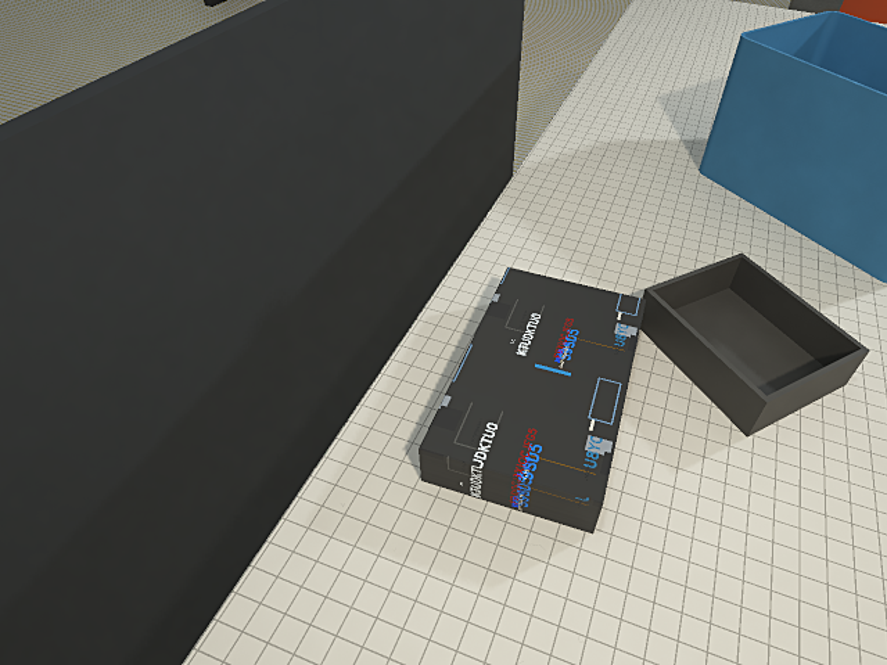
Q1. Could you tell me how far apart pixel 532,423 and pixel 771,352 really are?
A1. 9 inches

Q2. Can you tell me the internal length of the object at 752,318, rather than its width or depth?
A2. 5 inches

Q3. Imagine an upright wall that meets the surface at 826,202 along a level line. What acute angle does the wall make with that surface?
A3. 0 degrees

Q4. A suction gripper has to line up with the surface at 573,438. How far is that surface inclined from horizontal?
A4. 0 degrees

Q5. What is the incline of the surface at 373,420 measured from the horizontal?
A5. 0 degrees

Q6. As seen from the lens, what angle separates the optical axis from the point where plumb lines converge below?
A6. 45 degrees

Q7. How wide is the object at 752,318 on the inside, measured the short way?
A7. 4 inches

